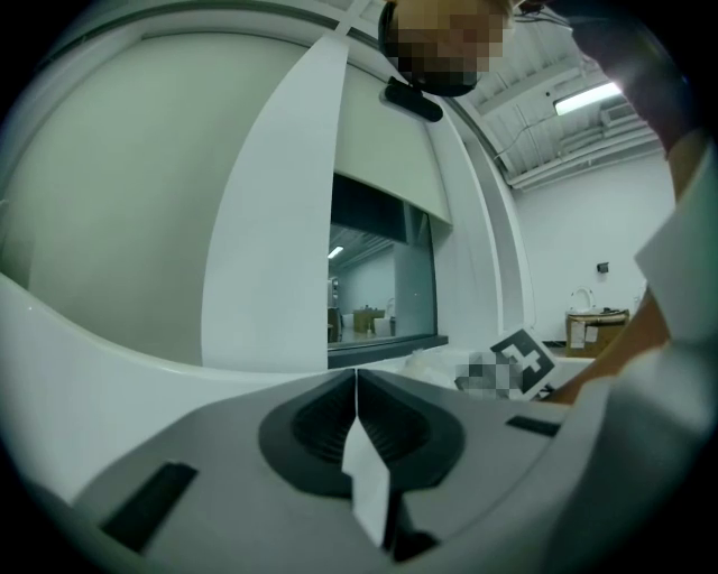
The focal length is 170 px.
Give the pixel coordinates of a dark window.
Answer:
[381, 280]

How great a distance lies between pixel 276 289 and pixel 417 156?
1.17m

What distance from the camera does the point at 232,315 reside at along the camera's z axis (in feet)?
0.73

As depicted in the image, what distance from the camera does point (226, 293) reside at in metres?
0.22

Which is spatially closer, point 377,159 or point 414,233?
point 377,159

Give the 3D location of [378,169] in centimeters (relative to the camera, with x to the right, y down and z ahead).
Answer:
(8.4, -53.1, 67.3)

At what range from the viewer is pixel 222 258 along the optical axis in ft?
0.73

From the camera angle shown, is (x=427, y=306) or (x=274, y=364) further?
(x=427, y=306)

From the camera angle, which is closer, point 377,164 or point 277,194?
point 277,194

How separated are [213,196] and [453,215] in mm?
1195

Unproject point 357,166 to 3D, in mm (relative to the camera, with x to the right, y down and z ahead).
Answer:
(-12, -500, 613)

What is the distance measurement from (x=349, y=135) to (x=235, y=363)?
91.0 centimetres

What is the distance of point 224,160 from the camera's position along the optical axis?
0.35 meters

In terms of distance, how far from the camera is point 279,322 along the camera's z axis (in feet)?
0.84

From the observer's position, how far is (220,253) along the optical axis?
0.22 metres

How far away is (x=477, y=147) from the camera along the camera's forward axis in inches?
60.43

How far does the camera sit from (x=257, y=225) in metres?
0.25

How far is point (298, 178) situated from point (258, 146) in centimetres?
12.0
